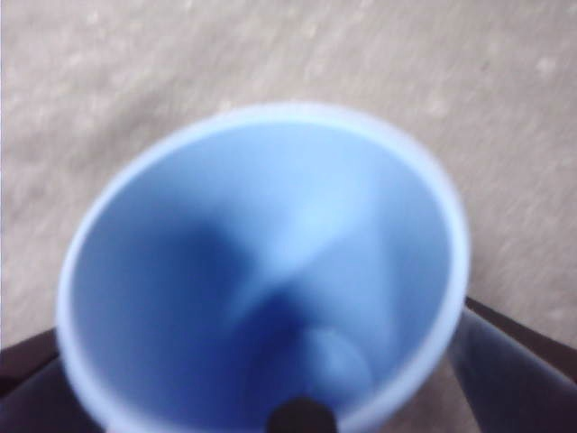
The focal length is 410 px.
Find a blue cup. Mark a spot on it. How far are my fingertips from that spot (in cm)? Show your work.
Where the fingertips would meet: pixel (295, 293), depth: about 13.4 cm
Blue cup: pixel (275, 257), depth: about 14.2 cm
Forward = object depth - fingertip depth = 14.2 - 13.4 = 0.8 cm
Right of the fingertips: about -0.7 cm
Down from the fingertips: about -1.1 cm
Straight-line distance = sqrt(forward^2 + right^2 + down^2) = sqrt(0.8^2 + (-0.7)^2 + (-1.1)^2) = 1.5 cm
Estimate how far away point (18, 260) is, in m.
0.231
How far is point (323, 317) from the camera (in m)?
0.163
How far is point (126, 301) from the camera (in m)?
0.095
